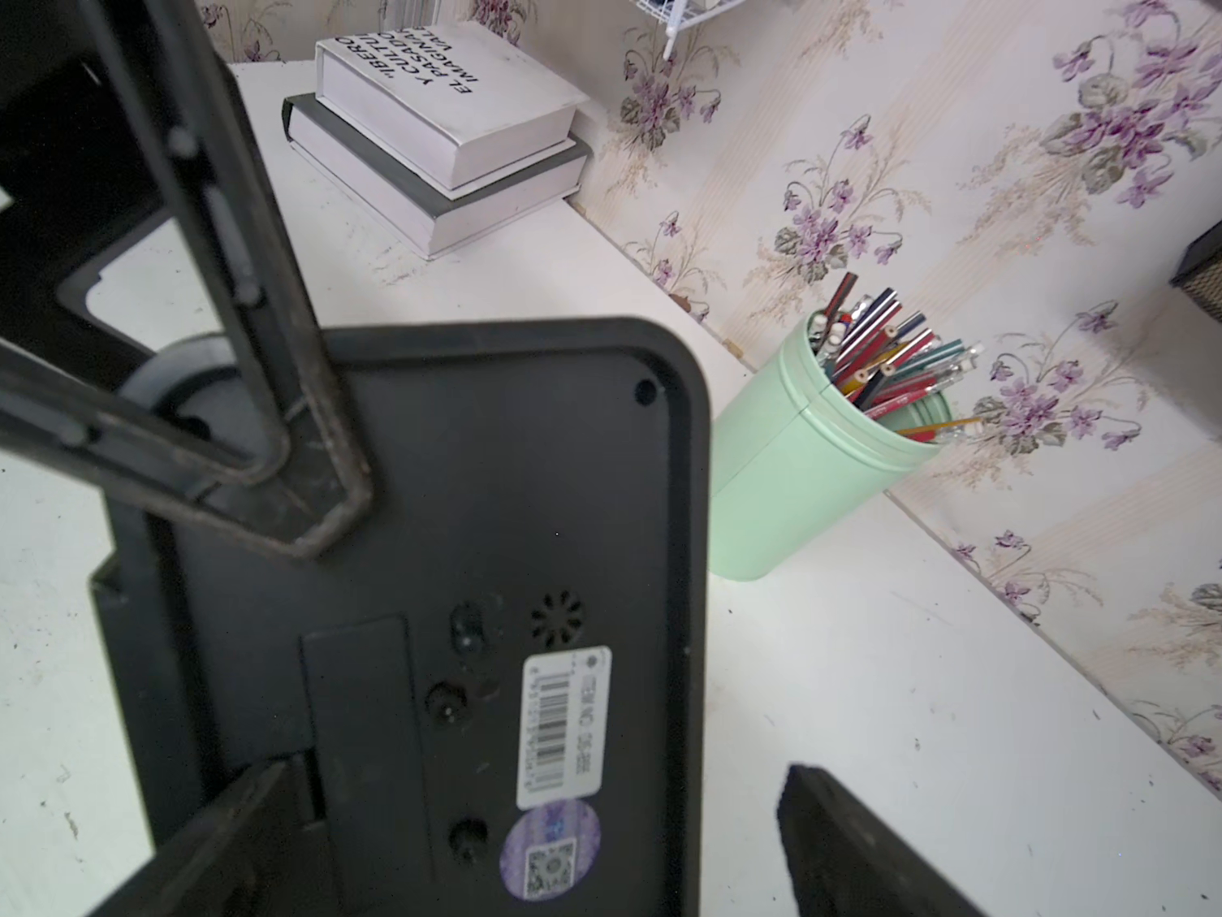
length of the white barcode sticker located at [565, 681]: 2.9 cm
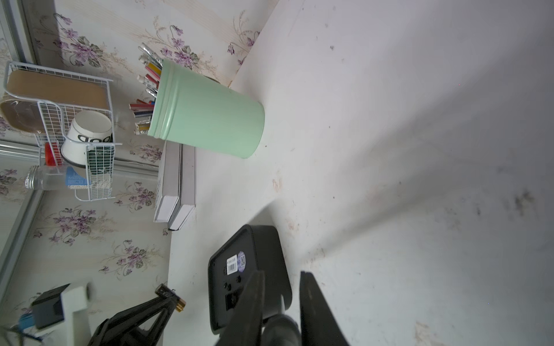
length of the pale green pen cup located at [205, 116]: 15.5 cm
